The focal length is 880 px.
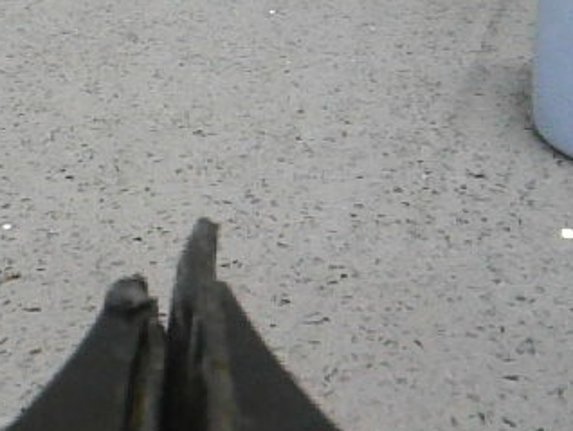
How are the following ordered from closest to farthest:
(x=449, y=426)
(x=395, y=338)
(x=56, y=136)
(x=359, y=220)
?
(x=449, y=426), (x=395, y=338), (x=359, y=220), (x=56, y=136)

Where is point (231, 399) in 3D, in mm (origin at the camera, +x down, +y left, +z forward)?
(17, 5, 83)

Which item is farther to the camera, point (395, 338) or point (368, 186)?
point (368, 186)

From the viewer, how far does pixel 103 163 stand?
27.3 cm

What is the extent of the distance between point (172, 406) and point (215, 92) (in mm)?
229

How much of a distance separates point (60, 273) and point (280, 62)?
0.515ft

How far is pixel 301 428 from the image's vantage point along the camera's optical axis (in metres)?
0.080

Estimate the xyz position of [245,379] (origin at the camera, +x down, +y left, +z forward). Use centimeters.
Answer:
(1.6, 0.4, 8.8)

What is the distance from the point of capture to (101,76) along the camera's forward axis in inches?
12.77

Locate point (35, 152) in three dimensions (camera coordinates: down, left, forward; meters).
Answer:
(-0.020, 0.080, 0.273)

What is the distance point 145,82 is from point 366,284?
0.132 meters

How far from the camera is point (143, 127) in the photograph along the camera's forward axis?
11.61 inches

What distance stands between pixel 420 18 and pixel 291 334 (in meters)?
0.229

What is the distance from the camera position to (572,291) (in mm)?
246

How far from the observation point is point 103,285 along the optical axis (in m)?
0.224

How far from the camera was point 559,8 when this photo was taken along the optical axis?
286 millimetres

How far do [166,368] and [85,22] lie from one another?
28.4 cm

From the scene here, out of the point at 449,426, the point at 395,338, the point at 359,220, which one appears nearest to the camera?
the point at 449,426

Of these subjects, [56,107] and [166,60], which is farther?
[166,60]

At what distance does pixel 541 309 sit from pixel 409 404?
5.3cm

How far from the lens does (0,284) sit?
0.720 feet

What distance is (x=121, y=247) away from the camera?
238 mm

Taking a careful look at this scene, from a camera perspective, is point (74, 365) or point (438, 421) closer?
point (74, 365)
